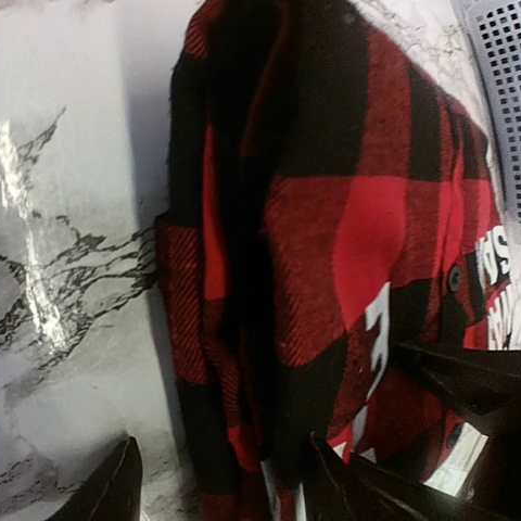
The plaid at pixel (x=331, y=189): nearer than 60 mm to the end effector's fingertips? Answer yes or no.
No.
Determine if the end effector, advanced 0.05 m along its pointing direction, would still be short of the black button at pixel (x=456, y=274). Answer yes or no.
Yes.
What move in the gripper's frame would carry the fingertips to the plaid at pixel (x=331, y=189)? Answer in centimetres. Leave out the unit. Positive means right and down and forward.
[2.3, -7.1, 1.3]
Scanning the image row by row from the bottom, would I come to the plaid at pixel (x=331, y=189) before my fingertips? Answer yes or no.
No.
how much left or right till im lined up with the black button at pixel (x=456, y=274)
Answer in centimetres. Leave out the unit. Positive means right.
11.6
